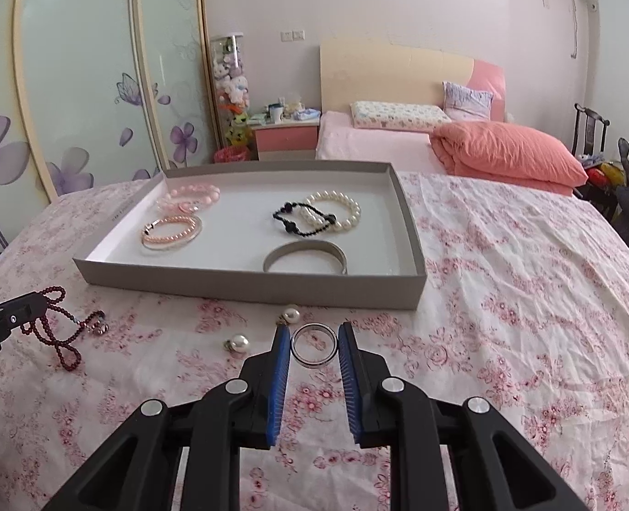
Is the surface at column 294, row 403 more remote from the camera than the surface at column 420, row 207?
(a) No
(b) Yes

(a)

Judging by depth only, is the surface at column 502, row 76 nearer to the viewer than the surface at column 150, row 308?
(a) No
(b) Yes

(a)

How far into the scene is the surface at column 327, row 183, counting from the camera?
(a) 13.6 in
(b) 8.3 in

(a)

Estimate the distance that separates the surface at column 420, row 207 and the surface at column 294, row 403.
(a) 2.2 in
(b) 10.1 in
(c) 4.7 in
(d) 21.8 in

(b)

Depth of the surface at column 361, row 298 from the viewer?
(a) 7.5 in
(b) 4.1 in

(a)

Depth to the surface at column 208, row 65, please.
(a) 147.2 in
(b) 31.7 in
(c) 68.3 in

(c)

